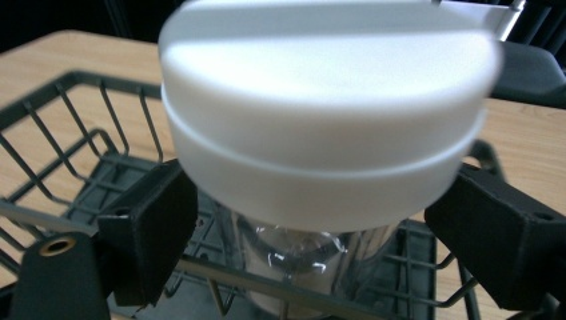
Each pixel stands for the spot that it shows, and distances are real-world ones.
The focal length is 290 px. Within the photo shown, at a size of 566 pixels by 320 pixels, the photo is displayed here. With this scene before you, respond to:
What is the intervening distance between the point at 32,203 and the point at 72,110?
0.104m

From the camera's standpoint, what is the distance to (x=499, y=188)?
71 mm

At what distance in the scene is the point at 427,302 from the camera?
0.145 m

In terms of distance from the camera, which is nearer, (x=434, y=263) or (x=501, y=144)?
(x=434, y=263)

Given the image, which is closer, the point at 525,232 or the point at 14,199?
the point at 525,232

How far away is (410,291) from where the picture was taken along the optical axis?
14.4 centimetres

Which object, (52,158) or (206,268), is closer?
(206,268)

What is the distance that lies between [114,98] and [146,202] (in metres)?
0.330

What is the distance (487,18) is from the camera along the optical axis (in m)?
1.395

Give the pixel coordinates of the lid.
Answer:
(327, 127)

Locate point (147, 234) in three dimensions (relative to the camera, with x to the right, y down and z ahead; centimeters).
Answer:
(-3.0, 1.7, 6.4)

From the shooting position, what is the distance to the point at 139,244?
62mm

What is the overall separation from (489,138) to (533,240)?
293 millimetres

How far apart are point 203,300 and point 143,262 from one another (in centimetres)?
11.3

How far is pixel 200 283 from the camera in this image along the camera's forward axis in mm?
165

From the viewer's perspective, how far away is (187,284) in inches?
6.53

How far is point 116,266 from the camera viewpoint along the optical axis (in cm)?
6.3

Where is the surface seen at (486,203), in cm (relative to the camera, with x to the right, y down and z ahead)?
(4.9, 1.1, 6.9)
